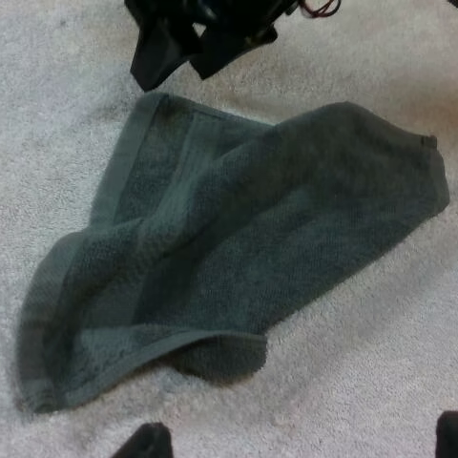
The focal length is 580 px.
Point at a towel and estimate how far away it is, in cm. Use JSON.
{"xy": [239, 258], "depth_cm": 38.3}
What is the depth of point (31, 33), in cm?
45.3
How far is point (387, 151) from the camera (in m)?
0.464
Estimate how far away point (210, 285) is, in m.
0.367
